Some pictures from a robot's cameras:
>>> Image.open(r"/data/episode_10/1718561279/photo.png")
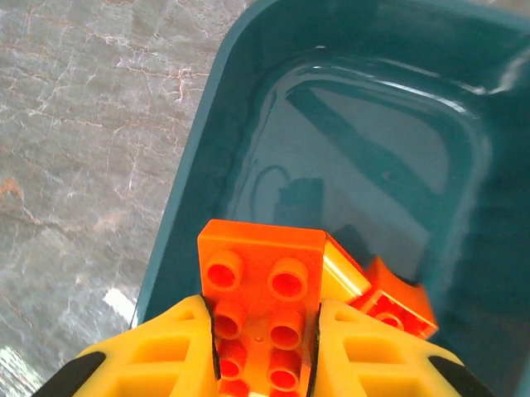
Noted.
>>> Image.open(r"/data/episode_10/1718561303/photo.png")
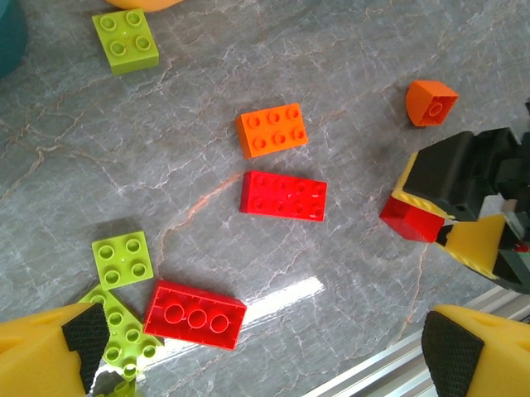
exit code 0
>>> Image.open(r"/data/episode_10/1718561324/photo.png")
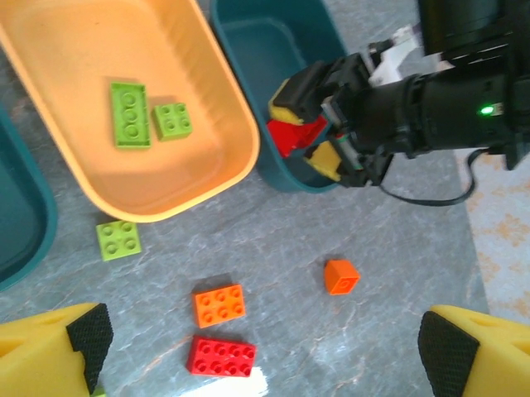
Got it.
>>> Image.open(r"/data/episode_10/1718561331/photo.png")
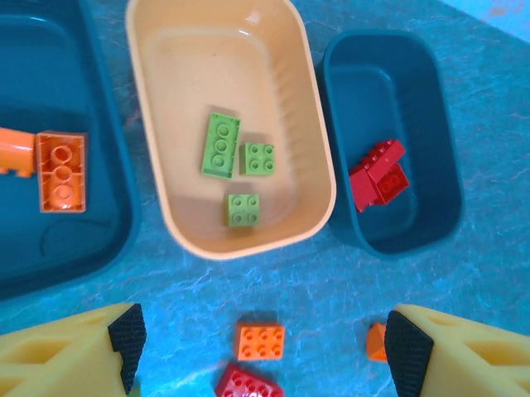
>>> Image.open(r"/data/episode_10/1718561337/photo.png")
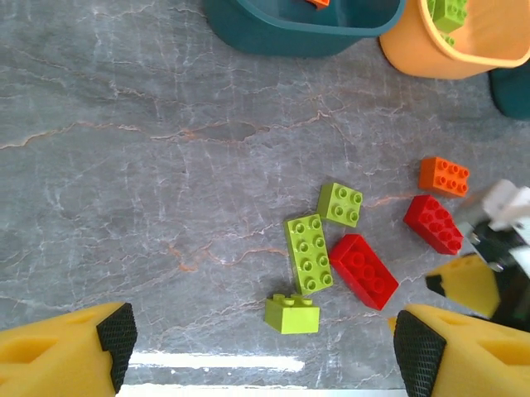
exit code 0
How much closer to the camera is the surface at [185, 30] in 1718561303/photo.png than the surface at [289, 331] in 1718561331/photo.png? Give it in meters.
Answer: 0.120 m
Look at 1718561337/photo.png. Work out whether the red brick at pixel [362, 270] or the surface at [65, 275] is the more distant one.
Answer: The red brick at pixel [362, 270]
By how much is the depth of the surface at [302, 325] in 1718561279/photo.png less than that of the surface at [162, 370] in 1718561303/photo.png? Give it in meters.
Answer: 0.152 m
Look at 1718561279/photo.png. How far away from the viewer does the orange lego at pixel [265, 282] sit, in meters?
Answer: 0.077 m
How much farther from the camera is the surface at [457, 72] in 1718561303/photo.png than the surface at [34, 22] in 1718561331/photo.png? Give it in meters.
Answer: 0.051 m
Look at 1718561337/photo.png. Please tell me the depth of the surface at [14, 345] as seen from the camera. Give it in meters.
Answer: 0.068 m
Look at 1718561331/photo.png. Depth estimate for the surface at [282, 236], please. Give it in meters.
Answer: 0.307 m
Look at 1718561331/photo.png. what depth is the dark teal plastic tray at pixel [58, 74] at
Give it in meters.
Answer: 0.289 m
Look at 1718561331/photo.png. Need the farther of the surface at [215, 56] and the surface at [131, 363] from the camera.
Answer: The surface at [215, 56]
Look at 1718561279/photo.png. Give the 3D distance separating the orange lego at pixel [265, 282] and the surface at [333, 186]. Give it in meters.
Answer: 0.130 m
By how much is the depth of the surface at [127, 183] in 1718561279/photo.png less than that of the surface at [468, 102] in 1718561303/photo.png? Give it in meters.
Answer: 0.124 m
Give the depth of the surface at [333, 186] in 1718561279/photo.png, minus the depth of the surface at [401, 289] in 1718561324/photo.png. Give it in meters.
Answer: -0.278 m
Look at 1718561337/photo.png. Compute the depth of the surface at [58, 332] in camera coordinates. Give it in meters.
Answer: 0.070 m
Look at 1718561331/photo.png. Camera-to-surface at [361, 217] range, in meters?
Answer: 0.399 m
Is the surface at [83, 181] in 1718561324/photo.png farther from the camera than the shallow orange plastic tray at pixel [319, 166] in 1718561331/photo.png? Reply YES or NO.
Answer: NO
